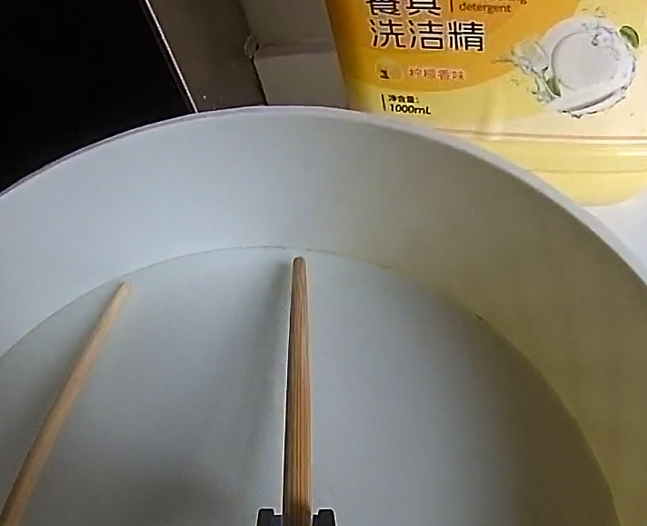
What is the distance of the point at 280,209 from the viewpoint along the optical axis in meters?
0.19

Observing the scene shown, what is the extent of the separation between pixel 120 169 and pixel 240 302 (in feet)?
0.21

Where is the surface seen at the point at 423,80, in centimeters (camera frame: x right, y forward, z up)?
(3.5, 19.3, 6.7)

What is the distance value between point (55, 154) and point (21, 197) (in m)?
0.10

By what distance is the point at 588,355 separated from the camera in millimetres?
133

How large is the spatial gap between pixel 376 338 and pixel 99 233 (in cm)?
11.1

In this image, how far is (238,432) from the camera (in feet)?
0.54

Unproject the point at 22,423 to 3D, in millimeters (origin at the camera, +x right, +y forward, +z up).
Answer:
(-113, 181, -55)

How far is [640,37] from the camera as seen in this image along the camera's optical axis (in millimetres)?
160

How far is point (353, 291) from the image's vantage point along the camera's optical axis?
0.620 feet

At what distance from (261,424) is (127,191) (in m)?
0.10

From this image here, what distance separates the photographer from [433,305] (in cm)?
18.0

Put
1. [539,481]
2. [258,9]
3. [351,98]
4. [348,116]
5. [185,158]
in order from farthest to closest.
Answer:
[258,9] > [351,98] > [185,158] > [348,116] > [539,481]

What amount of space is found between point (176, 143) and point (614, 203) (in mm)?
182

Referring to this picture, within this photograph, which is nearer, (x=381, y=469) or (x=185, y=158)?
(x=381, y=469)

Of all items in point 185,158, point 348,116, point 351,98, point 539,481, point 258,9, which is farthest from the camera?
point 258,9

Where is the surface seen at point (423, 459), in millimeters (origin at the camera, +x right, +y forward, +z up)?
(29, 149, -54)

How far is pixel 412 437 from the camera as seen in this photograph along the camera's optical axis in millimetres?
153

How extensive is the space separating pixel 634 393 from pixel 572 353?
0.99 inches

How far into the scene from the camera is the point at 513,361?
0.16m

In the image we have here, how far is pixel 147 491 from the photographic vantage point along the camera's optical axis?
6.14 inches

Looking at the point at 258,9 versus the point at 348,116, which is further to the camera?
the point at 258,9

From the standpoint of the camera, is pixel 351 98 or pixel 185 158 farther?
pixel 351 98
